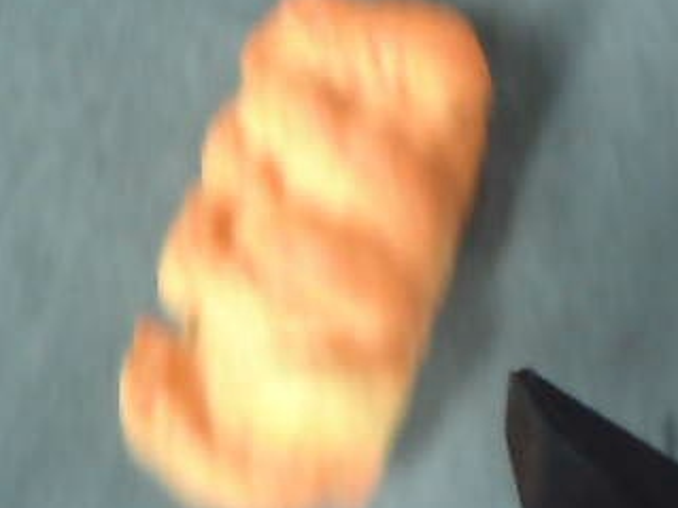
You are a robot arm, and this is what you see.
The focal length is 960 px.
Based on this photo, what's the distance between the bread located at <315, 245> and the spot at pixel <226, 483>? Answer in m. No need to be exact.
Approx. 0.05 meters

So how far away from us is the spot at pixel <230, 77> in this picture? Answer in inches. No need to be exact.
Approx. 9 inches

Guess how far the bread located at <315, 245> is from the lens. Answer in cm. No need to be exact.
Approx. 18 centimeters

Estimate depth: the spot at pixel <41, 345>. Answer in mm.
Approx. 241 millimeters

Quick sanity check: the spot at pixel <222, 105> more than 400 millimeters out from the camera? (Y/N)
N

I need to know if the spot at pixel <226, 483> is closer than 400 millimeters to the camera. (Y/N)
Y

